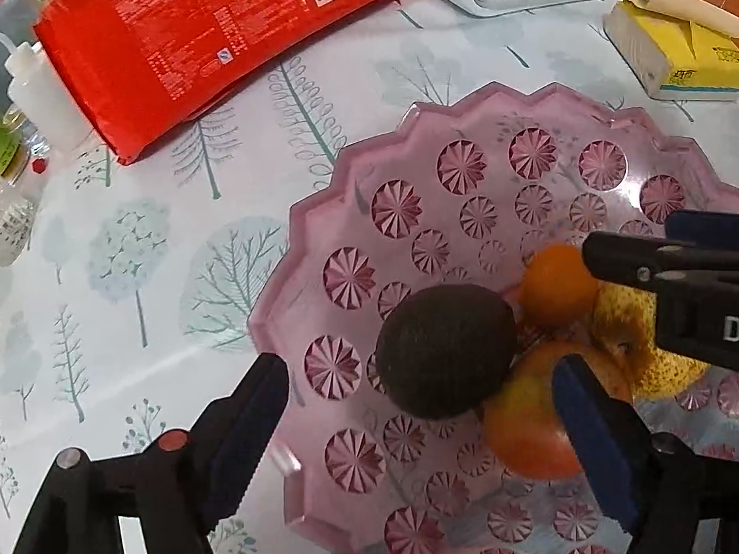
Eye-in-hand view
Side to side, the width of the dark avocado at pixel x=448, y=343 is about 6.2 centimetres.
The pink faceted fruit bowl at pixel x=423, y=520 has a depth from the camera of 14.7 centimetres.
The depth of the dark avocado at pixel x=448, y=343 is 15.7 centimetres.
